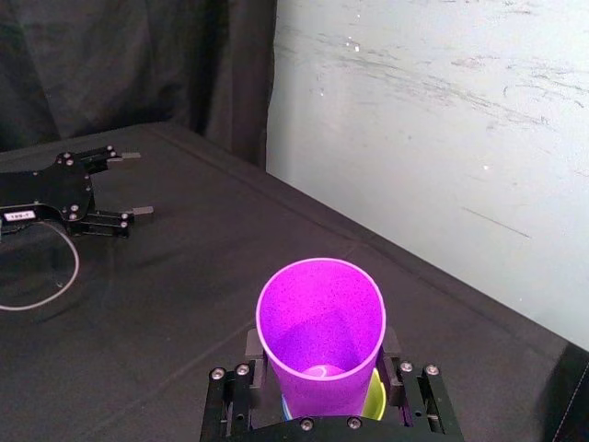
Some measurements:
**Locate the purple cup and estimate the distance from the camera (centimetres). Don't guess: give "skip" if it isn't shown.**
column 319, row 322, 19.4 cm

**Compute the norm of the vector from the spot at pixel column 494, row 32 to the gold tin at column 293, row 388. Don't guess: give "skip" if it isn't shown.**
skip

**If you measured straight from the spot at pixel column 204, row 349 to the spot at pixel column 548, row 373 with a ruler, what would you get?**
It comes to 33.2 cm.

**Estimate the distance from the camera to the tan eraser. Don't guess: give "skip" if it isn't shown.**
skip

